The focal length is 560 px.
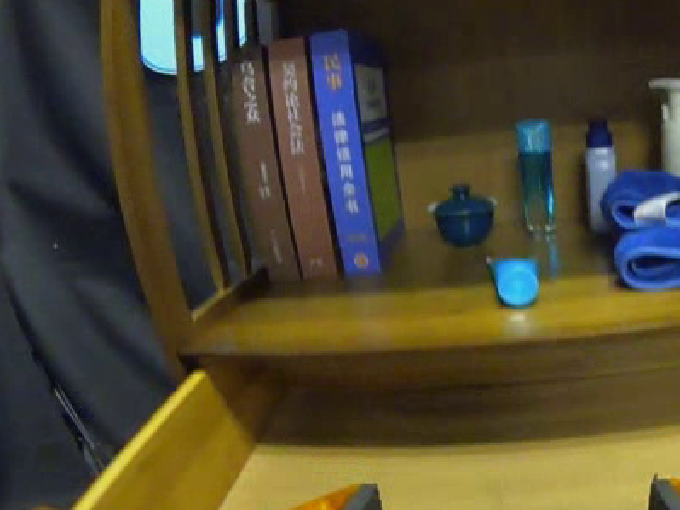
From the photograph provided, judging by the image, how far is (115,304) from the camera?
1.262 m

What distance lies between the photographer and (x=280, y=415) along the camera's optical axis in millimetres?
521

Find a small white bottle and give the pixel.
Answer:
(600,173)

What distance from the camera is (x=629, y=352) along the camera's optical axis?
17.70 inches

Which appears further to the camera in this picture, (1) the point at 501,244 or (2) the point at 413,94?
(2) the point at 413,94

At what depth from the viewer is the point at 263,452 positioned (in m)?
0.465

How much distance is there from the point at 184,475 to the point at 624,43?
2.252ft

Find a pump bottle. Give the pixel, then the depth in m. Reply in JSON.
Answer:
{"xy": [675, 125], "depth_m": 0.501}

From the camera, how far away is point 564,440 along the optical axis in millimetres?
390

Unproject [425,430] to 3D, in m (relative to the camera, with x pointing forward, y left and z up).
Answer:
(0.450, -0.066, -0.171)

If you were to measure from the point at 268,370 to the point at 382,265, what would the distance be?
6.73 inches

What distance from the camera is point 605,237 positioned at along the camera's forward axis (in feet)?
1.765

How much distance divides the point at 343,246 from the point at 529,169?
8.55 inches

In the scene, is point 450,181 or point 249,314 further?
point 450,181

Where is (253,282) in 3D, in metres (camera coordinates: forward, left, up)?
(0.568, 0.090, -0.031)

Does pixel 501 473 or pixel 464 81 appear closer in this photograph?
pixel 501 473

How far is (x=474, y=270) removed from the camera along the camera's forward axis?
0.512 meters

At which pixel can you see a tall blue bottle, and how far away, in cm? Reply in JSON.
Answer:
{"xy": [534, 176], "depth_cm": 56.3}

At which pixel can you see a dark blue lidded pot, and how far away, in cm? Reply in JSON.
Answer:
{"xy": [464, 215], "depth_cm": 57.6}

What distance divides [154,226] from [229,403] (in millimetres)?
173

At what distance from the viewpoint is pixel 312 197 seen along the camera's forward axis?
56.5cm
